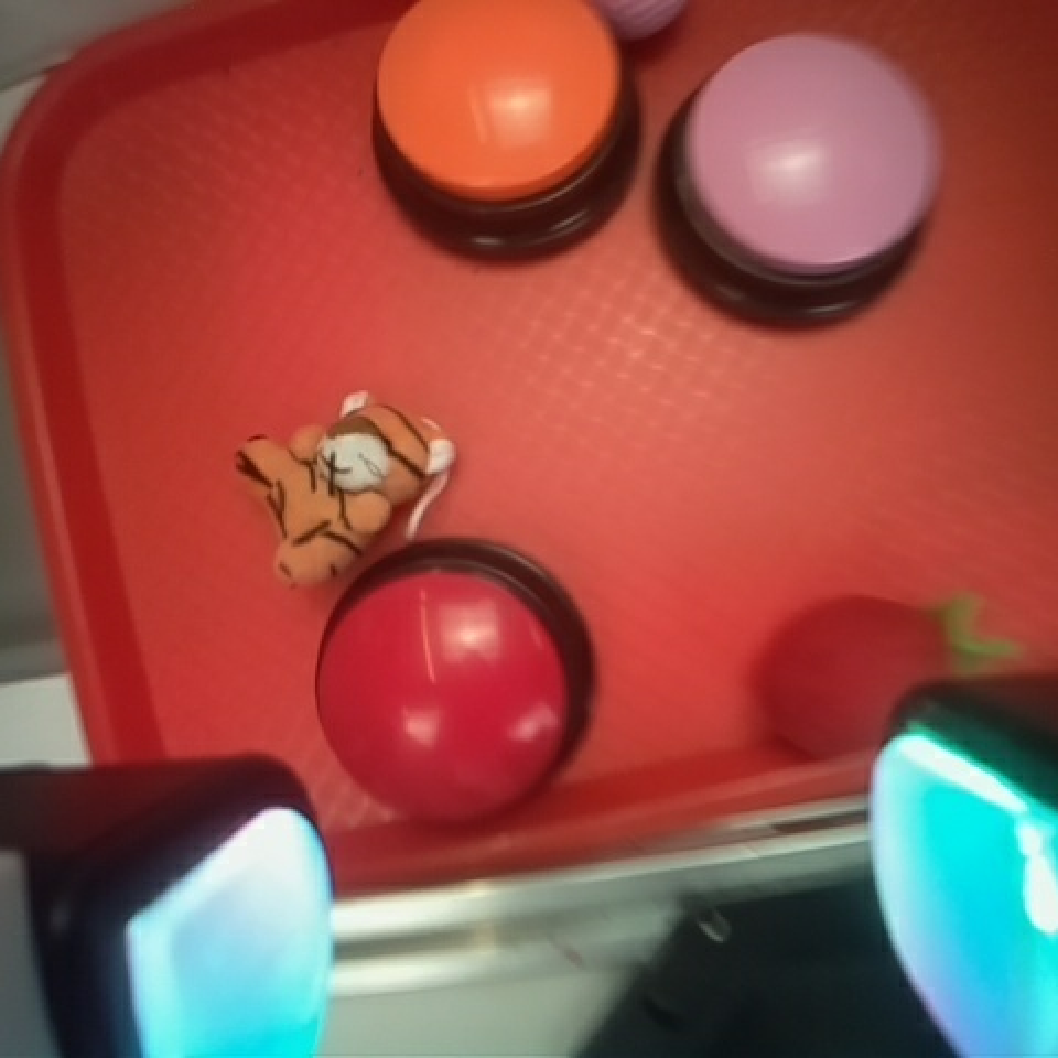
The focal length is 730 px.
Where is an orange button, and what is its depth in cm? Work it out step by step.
Position in the image: (494, 89)
Endpoints: (378, 100), (616, 100)
Size in the image = 616 - 378 = 238 px
True size: about 6.7 cm
Distance = focal length * true size / size in the image = 730 * 6.7 / 238 = 20.6 cm
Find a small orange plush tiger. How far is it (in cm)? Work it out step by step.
Position in the image: (333, 486)
Endpoints: (272, 517), (448, 440)
Size in the image = sqrt((448 - 272)^2 + (517 - 440)^2) = 192 px
True size: about 5.5 cm
Distance = focal length * true size / size in the image = 730 * 5.5 / 192 = 20.9 cm
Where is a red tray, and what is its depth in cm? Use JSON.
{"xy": [1039, 430], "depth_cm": 22.5}
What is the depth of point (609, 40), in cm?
19.9
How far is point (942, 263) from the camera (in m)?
0.226
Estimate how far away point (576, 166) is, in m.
0.202
